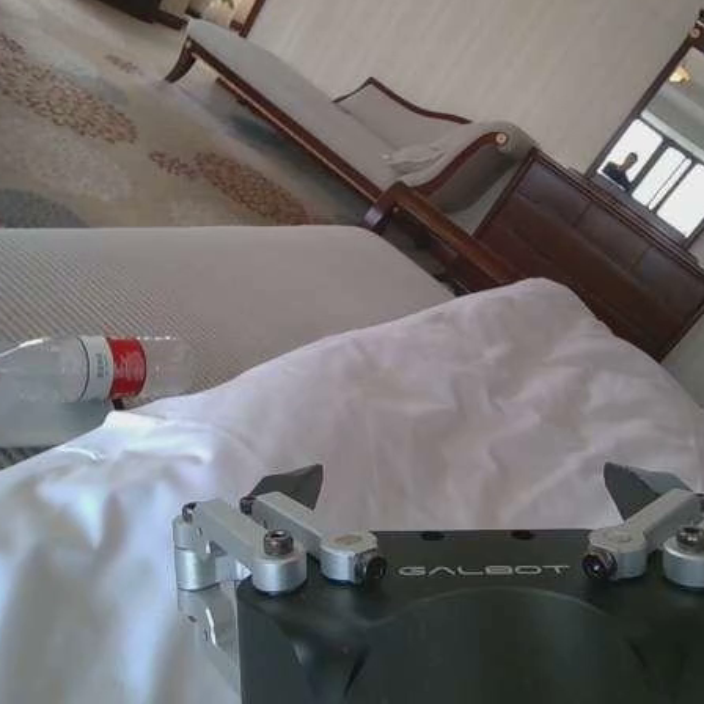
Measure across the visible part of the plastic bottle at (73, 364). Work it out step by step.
True size ≈ 6.0 cm
Edges: (73, 337), (73, 401)
Apparent size = 401 - 337 = 64 px
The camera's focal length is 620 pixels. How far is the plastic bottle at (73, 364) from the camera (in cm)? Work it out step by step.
Depth = focal length * true size / apparent size = 620 * 6.0 / 64 = 58.1 cm
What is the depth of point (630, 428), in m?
0.997
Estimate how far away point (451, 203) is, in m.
3.240
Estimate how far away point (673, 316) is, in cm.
295.3
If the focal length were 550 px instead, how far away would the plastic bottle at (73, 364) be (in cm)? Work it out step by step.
Depth = focal length * true size / apparent size = 550 * 6.0 / 64 = 51.6 cm
